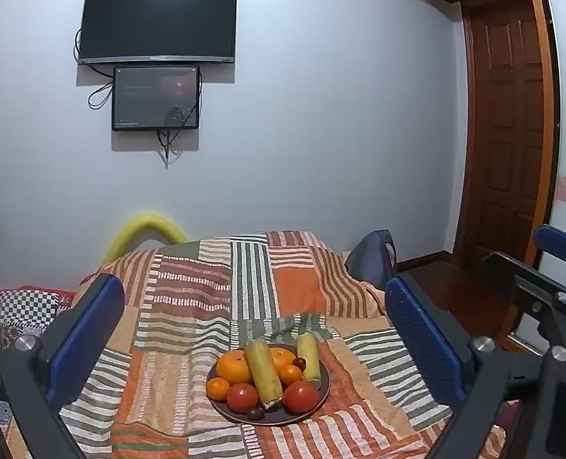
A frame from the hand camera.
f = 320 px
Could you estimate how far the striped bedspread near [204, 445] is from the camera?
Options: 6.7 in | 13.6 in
13.6 in
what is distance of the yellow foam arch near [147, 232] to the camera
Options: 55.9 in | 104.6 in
55.9 in
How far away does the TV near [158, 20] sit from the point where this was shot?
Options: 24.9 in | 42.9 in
42.9 in
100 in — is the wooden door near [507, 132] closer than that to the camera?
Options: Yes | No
Yes
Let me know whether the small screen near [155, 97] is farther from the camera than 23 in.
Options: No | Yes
Yes
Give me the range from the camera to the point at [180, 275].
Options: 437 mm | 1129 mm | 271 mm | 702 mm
702 mm
